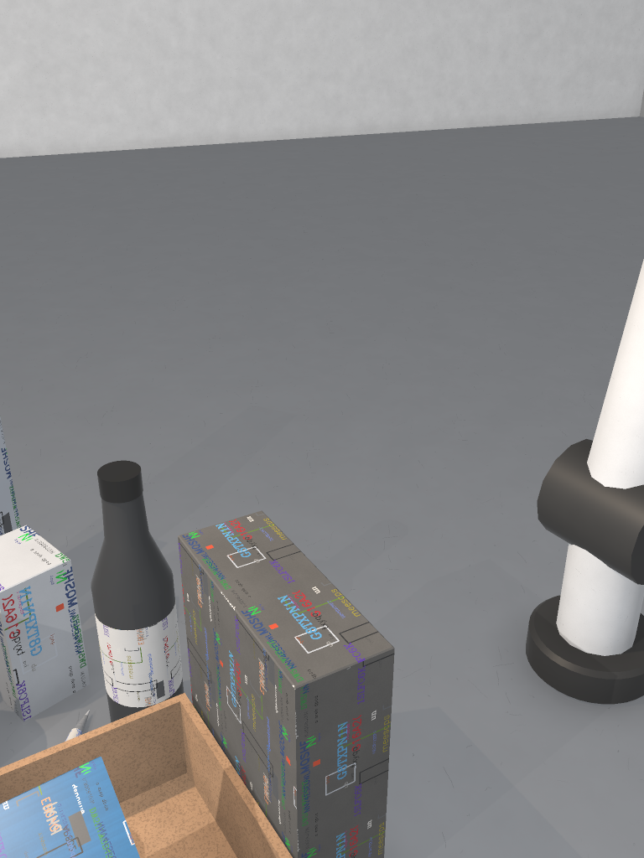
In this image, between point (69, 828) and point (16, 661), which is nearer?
point (69, 828)

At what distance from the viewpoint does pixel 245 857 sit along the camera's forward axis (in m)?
0.575

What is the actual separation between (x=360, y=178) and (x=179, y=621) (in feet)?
6.958

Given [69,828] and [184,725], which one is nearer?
[69,828]

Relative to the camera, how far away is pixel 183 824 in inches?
24.23

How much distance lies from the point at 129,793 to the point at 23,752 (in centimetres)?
10.3

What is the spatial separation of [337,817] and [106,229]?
1852 millimetres

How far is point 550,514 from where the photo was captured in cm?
70.3

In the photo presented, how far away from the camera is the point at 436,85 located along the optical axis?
11.596 feet

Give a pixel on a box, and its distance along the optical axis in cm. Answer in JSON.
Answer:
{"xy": [289, 686], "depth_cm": 45.6}

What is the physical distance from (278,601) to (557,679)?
1.075 feet

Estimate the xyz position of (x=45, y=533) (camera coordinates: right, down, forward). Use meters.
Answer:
(-0.301, 0.114, 0.948)

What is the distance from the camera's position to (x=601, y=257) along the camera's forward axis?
191.5 centimetres

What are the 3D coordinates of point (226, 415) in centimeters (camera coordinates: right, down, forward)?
(-13.2, -1.9, 121.0)

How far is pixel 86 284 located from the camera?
1.738 m

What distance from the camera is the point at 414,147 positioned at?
3.211m

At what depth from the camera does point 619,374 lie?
649 mm

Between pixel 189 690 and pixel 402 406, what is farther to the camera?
pixel 402 406
